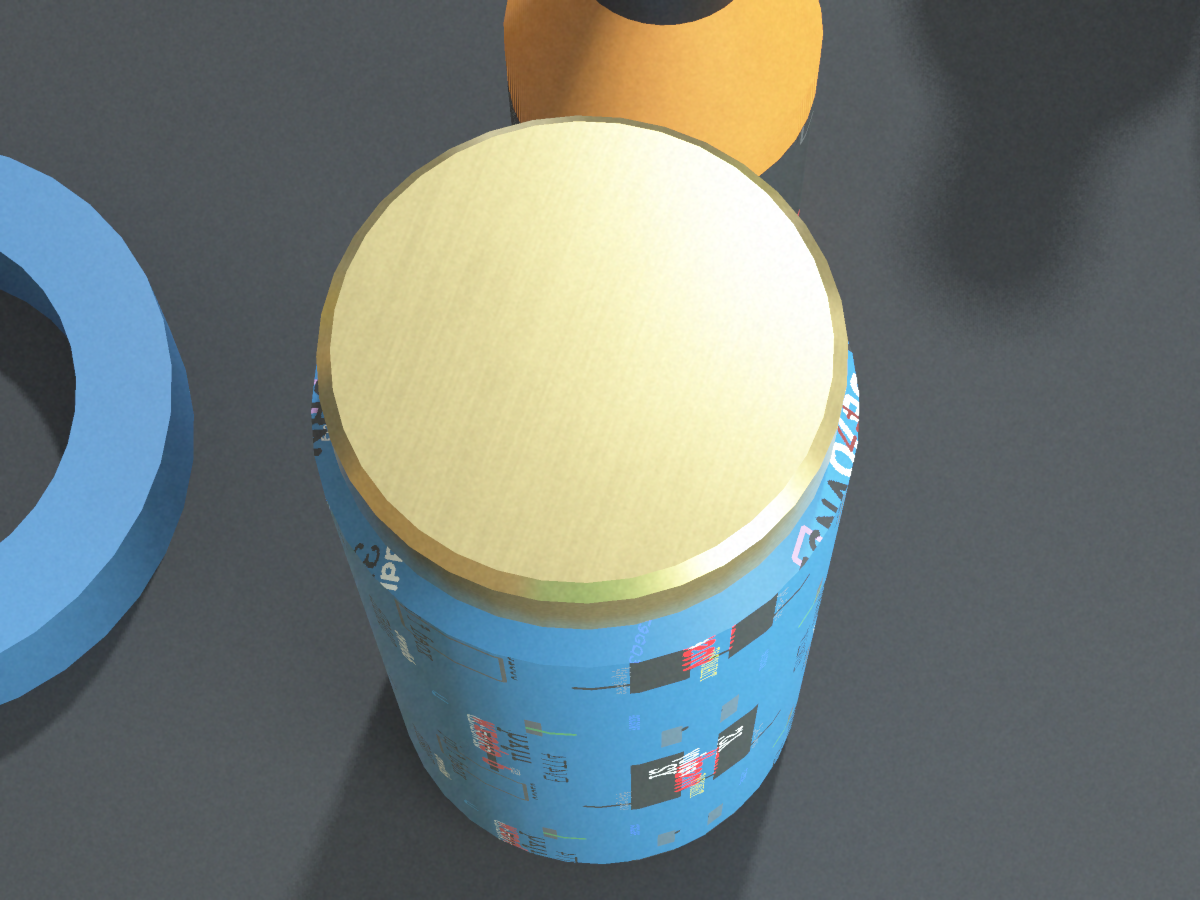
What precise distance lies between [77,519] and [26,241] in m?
0.06

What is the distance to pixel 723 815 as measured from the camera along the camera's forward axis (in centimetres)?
42.4

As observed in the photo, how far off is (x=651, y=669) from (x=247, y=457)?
0.17m

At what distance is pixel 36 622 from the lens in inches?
16.76

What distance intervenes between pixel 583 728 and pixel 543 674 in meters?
0.03

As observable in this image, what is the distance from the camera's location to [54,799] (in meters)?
0.44

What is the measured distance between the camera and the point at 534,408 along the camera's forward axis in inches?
11.86

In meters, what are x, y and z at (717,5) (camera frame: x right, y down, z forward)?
(0.018, -0.068, 0.366)

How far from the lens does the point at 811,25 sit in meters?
0.39

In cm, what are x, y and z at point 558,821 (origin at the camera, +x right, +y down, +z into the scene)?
(-0.7, 6.2, 39.7)

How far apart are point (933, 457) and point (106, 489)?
0.16 metres

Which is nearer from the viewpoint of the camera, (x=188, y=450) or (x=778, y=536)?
(x=778, y=536)

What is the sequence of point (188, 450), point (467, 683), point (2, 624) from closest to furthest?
point (467, 683) < point (2, 624) < point (188, 450)

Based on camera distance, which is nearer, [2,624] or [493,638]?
[493,638]

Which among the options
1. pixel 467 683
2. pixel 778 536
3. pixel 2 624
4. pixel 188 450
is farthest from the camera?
pixel 188 450

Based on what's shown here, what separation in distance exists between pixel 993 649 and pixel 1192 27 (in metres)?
0.14

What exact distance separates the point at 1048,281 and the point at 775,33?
11.6cm

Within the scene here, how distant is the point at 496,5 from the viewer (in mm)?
499

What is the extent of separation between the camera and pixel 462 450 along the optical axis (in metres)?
0.30

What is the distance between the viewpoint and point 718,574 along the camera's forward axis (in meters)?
0.30

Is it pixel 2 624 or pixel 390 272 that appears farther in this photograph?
pixel 2 624

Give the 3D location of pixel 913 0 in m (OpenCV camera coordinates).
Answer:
(0.066, -0.094, 0.498)

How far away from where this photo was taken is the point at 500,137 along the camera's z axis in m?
0.32
